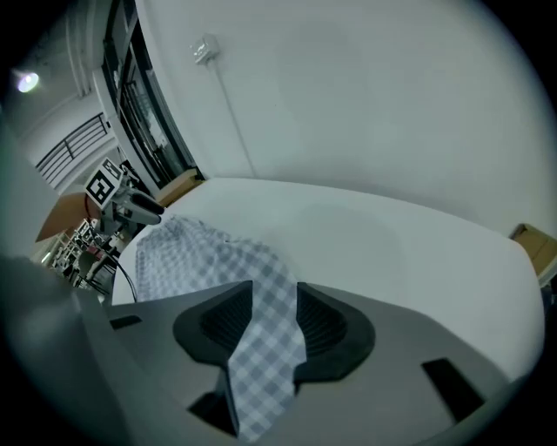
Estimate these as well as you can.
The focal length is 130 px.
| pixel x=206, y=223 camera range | 12.2 inches |
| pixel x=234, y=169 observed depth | 21.4 inches |
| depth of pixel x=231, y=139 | 17.3 inches |
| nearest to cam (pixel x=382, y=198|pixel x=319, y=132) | pixel x=382, y=198 |
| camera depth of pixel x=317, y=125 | 11.1 inches |
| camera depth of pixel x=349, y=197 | 9.5 inches |
